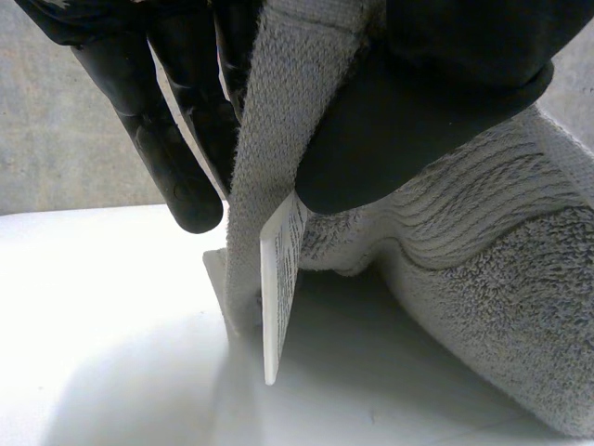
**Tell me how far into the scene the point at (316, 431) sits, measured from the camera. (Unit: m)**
Roughly 0.197 metres

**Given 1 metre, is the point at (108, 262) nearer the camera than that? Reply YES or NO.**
YES

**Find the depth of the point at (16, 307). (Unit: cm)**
Roughly 31.9 centimetres

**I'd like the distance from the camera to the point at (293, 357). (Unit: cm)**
Roughly 24.8 centimetres

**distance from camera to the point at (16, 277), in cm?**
Roughly 37.3 centimetres

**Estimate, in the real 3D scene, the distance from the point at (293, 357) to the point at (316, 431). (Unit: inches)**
Roughly 2.3 inches

